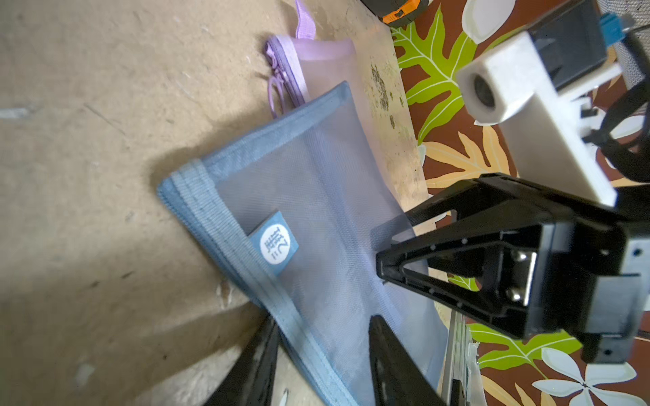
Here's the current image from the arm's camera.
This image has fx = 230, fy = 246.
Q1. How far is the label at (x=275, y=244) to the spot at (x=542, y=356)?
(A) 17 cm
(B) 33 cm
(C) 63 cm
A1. C

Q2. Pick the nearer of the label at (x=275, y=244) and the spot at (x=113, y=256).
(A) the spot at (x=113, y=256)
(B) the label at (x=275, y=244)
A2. A

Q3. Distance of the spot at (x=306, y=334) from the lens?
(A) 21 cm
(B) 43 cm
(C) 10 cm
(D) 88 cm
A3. C

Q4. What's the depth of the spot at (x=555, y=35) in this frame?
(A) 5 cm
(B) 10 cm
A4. B

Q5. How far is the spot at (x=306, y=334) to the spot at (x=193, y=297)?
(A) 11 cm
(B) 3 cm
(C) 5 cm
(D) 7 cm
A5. C

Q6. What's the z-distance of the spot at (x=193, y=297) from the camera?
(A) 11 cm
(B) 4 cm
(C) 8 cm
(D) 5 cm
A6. C

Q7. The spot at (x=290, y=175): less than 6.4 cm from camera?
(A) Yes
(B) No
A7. B

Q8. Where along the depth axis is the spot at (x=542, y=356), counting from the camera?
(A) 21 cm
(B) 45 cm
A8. B

